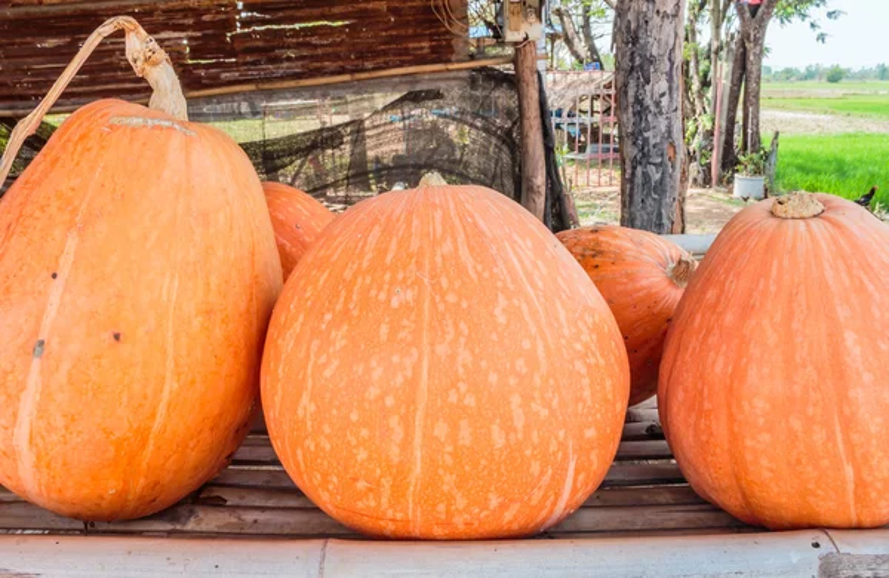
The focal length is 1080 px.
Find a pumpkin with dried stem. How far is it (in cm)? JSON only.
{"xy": [634, 291], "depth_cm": 139.7}
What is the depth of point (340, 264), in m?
1.193
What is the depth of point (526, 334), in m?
1.163
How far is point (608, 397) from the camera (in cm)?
120.0
